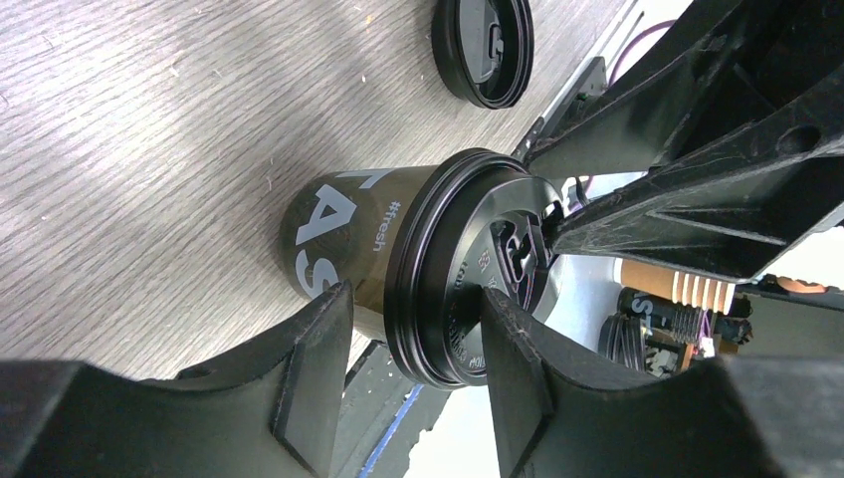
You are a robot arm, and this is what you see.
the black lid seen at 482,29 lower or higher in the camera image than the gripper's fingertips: Higher
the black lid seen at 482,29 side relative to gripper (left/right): Right
